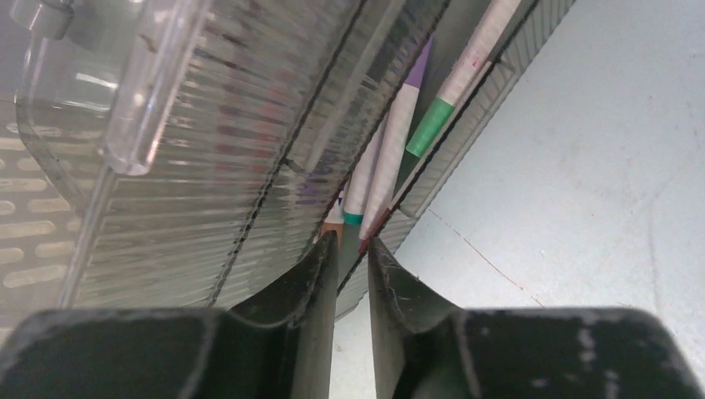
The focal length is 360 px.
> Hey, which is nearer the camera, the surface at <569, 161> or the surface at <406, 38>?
the surface at <406, 38>
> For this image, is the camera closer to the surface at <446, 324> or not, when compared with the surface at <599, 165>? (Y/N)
Y
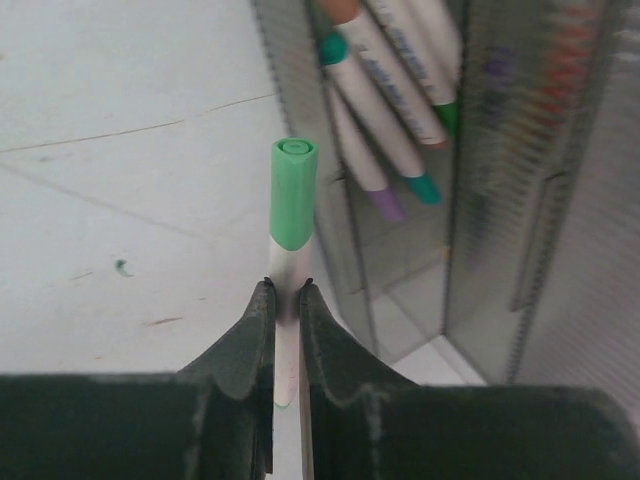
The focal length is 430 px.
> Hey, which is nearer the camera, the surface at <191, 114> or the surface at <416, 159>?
the surface at <191, 114>
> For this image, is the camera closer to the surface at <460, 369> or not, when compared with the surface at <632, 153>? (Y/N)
N
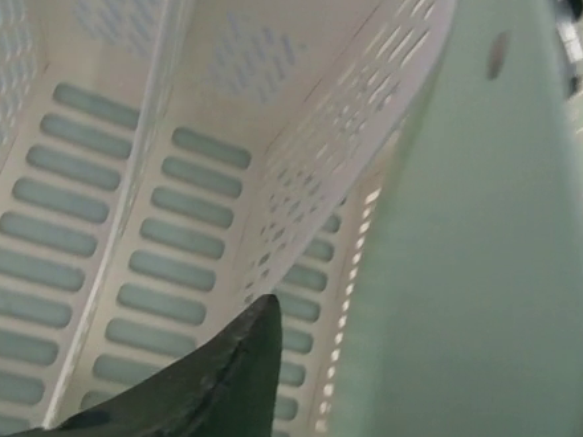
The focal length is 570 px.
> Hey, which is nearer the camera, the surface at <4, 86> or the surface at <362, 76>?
the surface at <362, 76>
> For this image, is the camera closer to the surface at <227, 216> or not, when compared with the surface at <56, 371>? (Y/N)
N
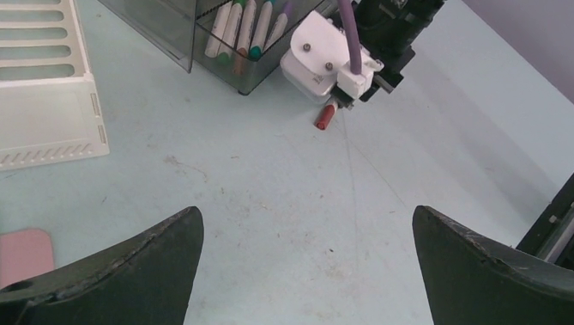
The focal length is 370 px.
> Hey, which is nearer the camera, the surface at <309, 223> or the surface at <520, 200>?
the surface at <309, 223>
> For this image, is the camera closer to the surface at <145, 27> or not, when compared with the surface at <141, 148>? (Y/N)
N
